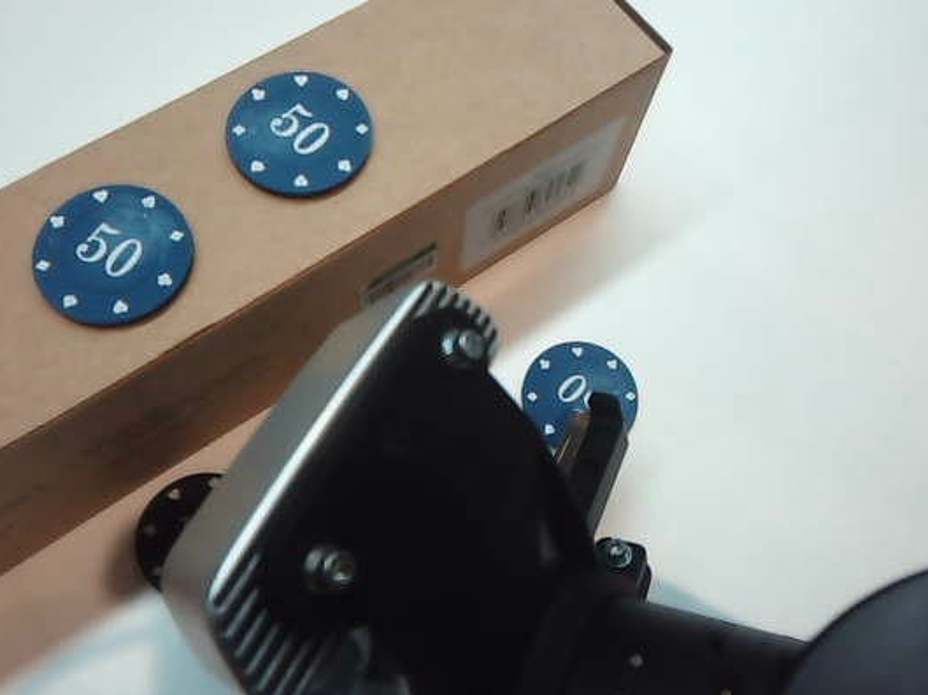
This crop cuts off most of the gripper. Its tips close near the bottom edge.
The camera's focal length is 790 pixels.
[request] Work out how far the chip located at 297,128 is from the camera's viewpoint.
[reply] 8.4 inches
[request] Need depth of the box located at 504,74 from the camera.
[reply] 8.9 inches
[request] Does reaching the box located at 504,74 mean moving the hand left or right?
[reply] right
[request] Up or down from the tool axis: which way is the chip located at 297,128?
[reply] up
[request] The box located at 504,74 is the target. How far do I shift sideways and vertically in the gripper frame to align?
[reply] right: 1.0 inches, up: 1.7 inches
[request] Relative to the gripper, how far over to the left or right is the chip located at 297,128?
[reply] left: 1.2 inches
